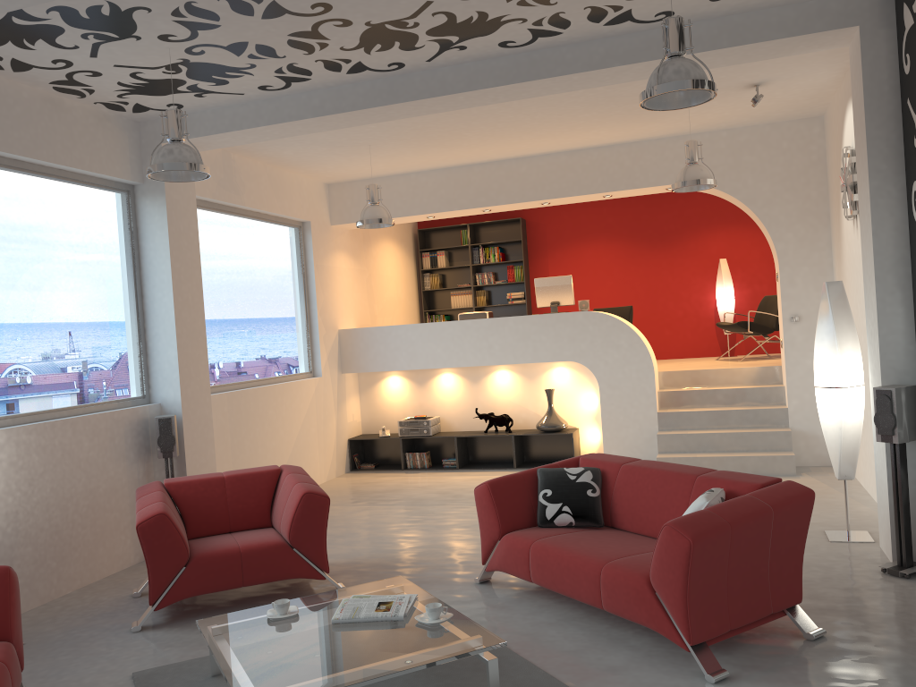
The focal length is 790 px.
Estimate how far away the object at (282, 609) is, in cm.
387.9
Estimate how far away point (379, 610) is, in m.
3.824
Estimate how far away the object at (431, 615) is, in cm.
367.2
